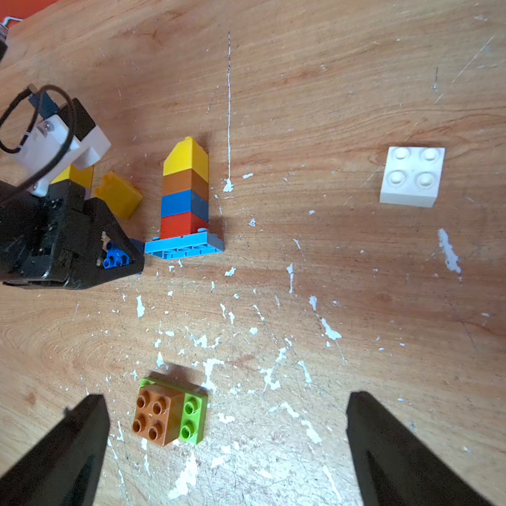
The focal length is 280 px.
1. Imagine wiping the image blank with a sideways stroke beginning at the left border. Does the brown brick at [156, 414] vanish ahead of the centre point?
Yes.
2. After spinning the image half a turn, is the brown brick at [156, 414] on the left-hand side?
No.
